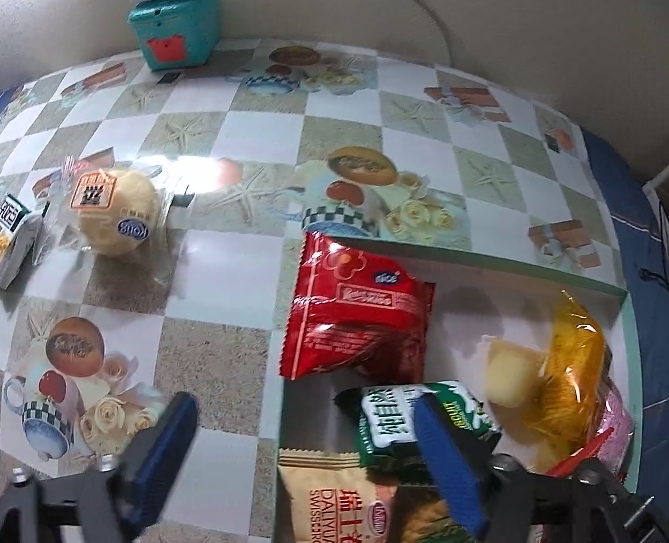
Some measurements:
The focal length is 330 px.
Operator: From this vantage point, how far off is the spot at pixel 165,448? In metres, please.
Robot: 0.069 m
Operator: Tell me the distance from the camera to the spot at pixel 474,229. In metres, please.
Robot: 0.238 m
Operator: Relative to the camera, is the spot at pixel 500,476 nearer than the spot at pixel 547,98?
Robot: yes
